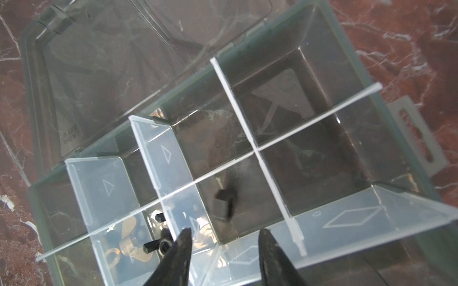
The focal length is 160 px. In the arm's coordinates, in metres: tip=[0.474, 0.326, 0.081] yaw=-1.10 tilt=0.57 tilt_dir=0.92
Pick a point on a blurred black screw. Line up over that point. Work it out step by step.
Blurred black screw: pixel (226, 202)
Where the gripper would land: (238, 202)
Error right in the image ≈ -0.009 m
Error up in the image ≈ 0.002 m
Image right, in the arm's axes = (cos(yaw), sin(yaw)) = (cos(-1.10), sin(-1.10)) = (0.454, -0.891)
Image up, in the arm's axes = (-sin(yaw), cos(yaw)) = (0.891, 0.454)
Move = error right · image right + error up · image up = -0.009 · (0.454, -0.891) + 0.002 · (0.891, 0.454) = (-0.002, 0.009) m
New position = tip + move = (0.474, 0.326) + (-0.002, 0.009) = (0.472, 0.335) m
Length of the move = √((-0.002)² + 0.009²) = 0.009 m
Lined up before the move (within 0.02 m)? 0.009 < 0.02, so yes
